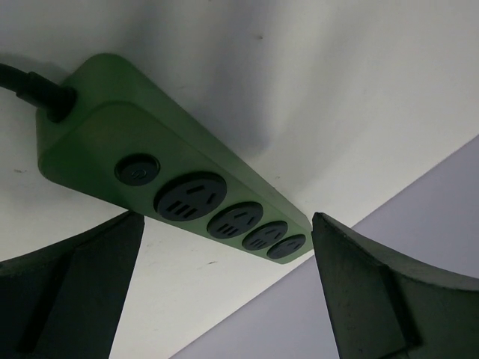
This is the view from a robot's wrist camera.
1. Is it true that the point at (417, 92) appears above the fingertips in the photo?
Yes.
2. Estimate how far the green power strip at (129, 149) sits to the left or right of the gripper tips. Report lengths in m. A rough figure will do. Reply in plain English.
The left/right displacement of the green power strip at (129, 149) relative to the tool tip is 0.03 m left.
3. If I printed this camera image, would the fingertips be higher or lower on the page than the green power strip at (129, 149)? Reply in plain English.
In the camera image, the fingertips appear lower than the green power strip at (129, 149).
